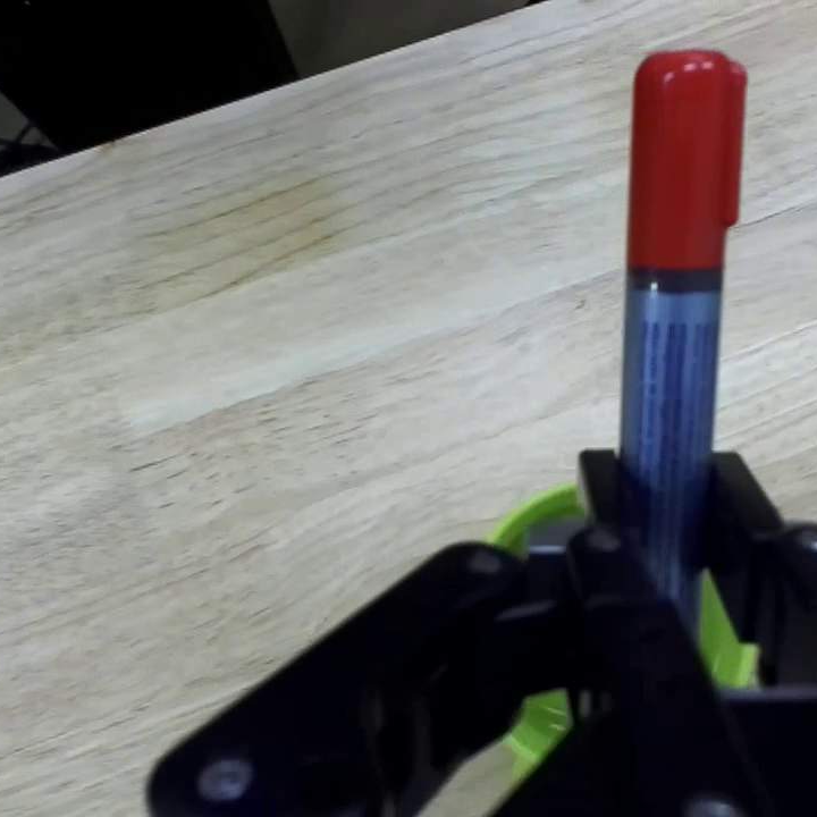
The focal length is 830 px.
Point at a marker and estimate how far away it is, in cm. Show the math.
Position in the image: (679, 261)
Endpoints: (624, 336), (717, 341)
Apparent size = √((717 - 624)² + (341 - 336)²) = 93 px
Actual size ≈ 1.7 cm
Depth = focal length × actual size / apparent size = 830 × 1.7 / 93 = 15.2 cm
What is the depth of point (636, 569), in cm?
12.1
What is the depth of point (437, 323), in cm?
35.9
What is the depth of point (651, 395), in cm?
15.4
